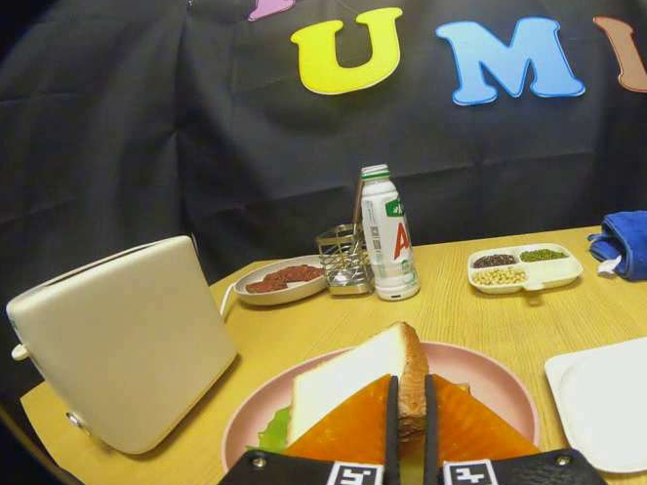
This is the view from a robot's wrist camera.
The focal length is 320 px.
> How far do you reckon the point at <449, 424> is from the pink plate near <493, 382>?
about 14.0 cm
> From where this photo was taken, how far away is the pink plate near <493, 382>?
about 18.8 cm
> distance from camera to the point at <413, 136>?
about 70.1 cm
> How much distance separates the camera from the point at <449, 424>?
about 8.5 cm
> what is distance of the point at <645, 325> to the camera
about 17.7 cm
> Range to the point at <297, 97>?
about 77.8 cm
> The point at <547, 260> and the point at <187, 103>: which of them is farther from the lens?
the point at <187, 103>
